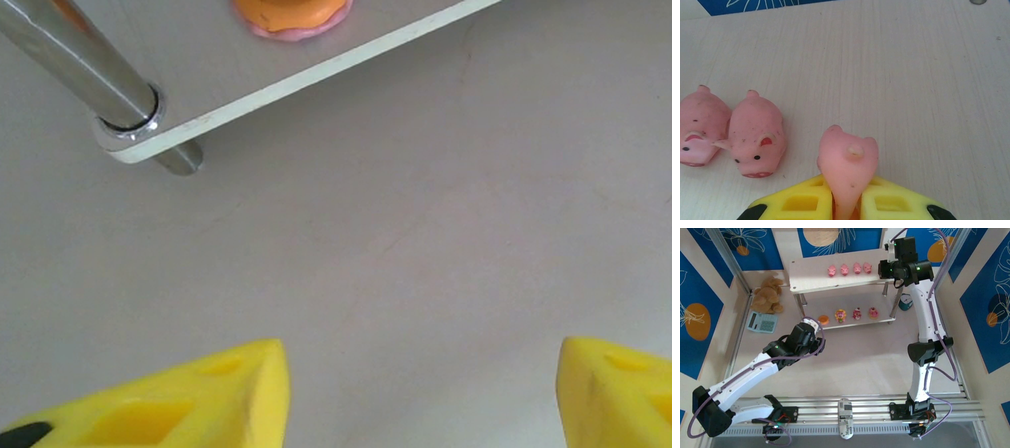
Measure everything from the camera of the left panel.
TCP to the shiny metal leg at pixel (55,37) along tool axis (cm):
11.0
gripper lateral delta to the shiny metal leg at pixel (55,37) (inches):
left by 5.0
